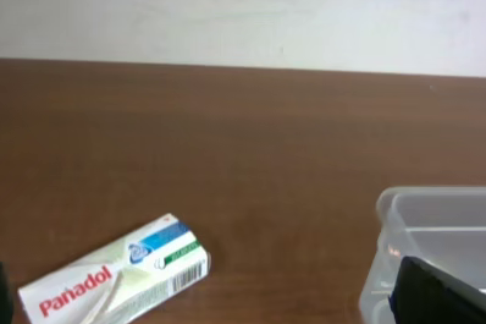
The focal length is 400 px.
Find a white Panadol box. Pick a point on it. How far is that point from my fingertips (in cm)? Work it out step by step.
Where the fingertips would meet: pixel (202, 281), depth ≈ 9.5 cm
White Panadol box: pixel (89, 297), depth ≈ 25.2 cm
Ahead = object depth − fingertip depth = 25.2 − 9.5 = 15.7 cm
Right of the fingertips ≈ -7.3 cm
Down from the fingertips ≈ 6.6 cm
Straight-line distance = √(ahead² + right² + down²) = √(15.7² + (-7.3)² + 6.6²) = 18.5 cm
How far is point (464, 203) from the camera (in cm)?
26.0
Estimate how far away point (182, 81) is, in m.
0.577
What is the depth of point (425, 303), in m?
0.082
